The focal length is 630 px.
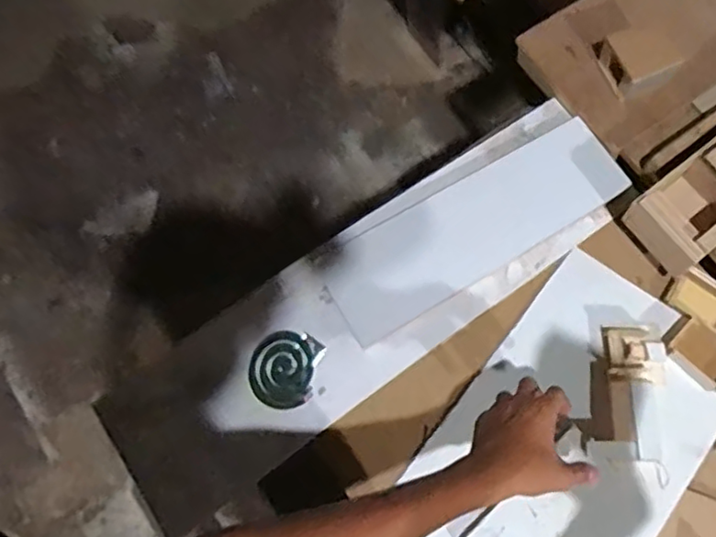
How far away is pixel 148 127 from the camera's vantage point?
190.2cm

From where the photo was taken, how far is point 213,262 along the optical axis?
171.0 cm

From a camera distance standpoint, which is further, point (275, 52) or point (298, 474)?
point (275, 52)

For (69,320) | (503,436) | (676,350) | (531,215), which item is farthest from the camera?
(69,320)

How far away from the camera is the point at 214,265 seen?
170.6 cm

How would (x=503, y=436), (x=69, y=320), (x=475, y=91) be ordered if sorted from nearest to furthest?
(x=503, y=436) → (x=475, y=91) → (x=69, y=320)

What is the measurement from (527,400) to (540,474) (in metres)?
0.081

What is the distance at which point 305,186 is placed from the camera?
1.712 metres

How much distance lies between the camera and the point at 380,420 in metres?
0.775

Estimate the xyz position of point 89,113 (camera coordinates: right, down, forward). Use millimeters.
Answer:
(-738, -444, 1924)

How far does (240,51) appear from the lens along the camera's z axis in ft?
6.046

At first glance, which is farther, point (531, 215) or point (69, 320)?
point (69, 320)

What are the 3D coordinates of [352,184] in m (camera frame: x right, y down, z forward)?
(-0.005, -0.215, 1.624)

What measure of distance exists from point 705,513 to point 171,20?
1807 millimetres

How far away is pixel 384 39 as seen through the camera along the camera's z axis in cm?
180.7

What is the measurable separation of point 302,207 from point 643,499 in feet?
3.901

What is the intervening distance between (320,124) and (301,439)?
114.3cm

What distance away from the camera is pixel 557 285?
2.562ft

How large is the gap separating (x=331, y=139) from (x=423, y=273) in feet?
3.337

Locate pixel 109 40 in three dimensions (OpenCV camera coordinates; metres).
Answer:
(-0.666, -0.632, 1.852)

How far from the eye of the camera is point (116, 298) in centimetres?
174.8

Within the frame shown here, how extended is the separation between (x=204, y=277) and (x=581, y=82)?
1148 millimetres
